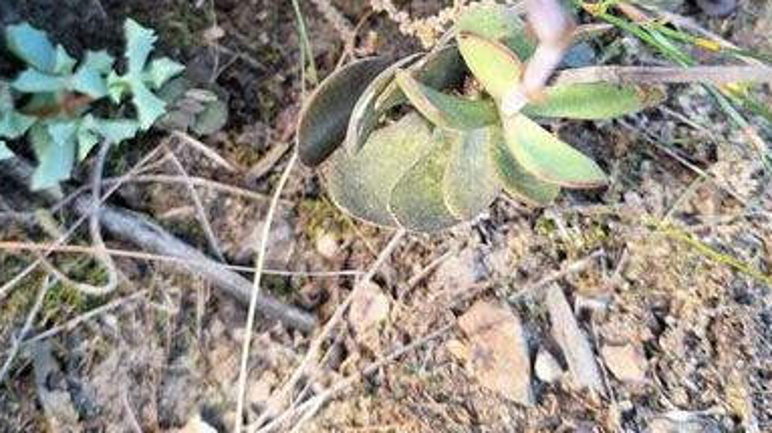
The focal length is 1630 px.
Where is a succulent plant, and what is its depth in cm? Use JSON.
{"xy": [452, 127], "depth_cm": 48.1}
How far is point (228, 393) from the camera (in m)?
0.510
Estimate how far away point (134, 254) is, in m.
0.527
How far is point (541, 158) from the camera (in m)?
0.474
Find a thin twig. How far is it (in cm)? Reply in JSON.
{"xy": [242, 385], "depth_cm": 50.8}
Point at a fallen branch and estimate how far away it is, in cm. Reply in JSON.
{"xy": [170, 250], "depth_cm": 53.3}
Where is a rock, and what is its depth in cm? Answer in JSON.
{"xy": [498, 351], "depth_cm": 50.5}
